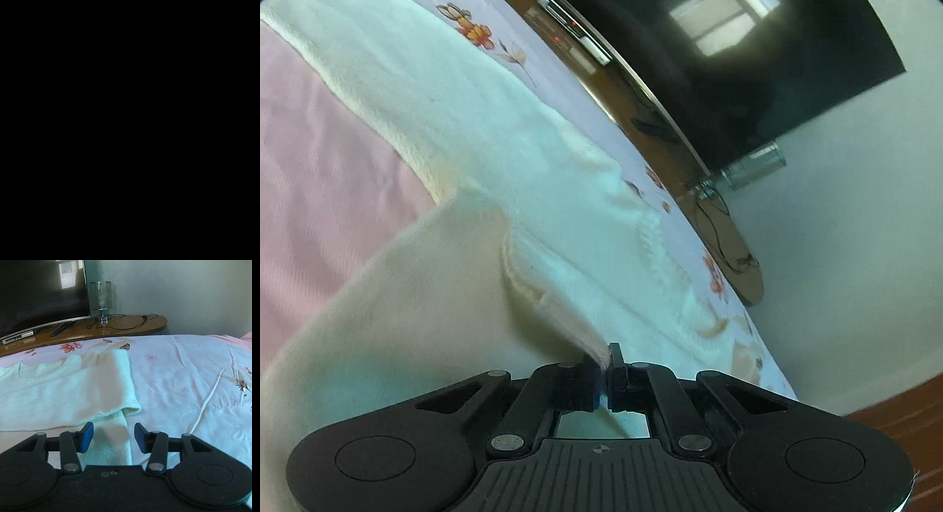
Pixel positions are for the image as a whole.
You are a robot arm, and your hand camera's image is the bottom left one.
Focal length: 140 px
From the lens, the bed located at x=186, y=380 is about 259 mm away.
From where the picture was taken, point x=77, y=294 is about 657 mm away.
Measured from the camera, the closer of point x=15, y=386 and point x=172, y=421 is point x=172, y=421.
Relative to the camera, point x=168, y=405 sits at a depth of 210 mm.
Point x=133, y=328 lies at roughly 754 mm from the camera.
The camera sees point x=134, y=506 at a depth of 35 mm.
Seen from the camera, point x=64, y=295 lies at a depth of 648 mm.
